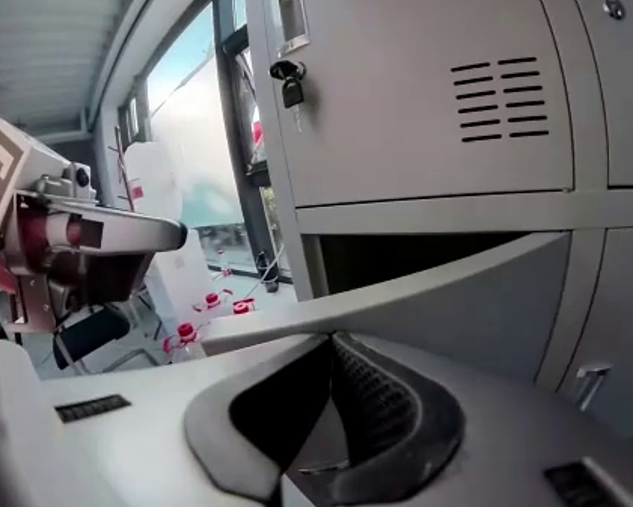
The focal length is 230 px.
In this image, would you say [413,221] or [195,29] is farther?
[195,29]

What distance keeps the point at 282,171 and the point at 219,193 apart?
4.965 feet

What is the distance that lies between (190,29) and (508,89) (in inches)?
87.56

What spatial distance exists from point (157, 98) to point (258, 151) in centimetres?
160.3

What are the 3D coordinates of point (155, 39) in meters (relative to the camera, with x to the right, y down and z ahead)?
(-1.522, -1.843, 1.294)

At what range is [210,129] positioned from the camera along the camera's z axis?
1366 millimetres

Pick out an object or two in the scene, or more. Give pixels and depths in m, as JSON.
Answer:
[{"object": "open locker door", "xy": [452, 285], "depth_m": 0.124}, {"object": "padlock", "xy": [290, 85], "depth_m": 0.176}, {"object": "grey lockers", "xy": [452, 30], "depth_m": 0.104}]

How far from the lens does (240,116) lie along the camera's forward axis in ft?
3.823

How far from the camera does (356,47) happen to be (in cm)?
14.8

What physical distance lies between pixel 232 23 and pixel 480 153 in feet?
5.530

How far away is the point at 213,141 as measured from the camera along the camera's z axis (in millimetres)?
1393

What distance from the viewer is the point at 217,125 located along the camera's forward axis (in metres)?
1.314

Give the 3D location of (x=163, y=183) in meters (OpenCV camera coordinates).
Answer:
(-0.815, -0.344, 1.053)

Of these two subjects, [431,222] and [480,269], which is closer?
[480,269]

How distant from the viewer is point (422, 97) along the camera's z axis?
0.459ft

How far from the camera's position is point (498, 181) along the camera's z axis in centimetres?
13.5

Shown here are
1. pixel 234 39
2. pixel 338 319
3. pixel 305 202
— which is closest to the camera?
pixel 338 319

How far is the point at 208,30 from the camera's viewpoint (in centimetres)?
106.2
